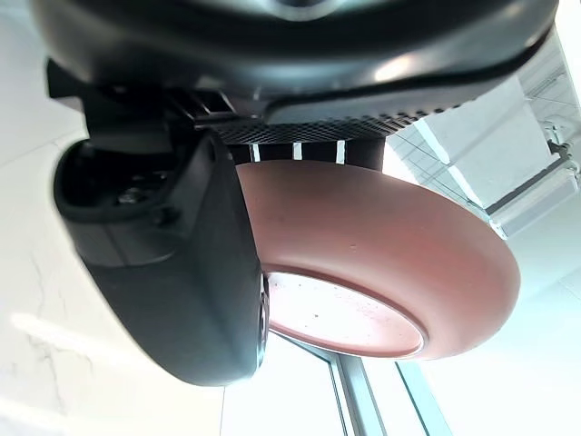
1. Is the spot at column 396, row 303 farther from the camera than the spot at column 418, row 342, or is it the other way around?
The spot at column 418, row 342
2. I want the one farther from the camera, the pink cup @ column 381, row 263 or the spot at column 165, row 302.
The pink cup @ column 381, row 263
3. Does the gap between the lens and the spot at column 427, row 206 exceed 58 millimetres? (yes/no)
Yes
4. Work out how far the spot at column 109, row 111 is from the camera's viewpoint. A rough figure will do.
Roughly 50 millimetres
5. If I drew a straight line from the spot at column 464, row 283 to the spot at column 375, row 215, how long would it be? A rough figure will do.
Roughly 42 millimetres
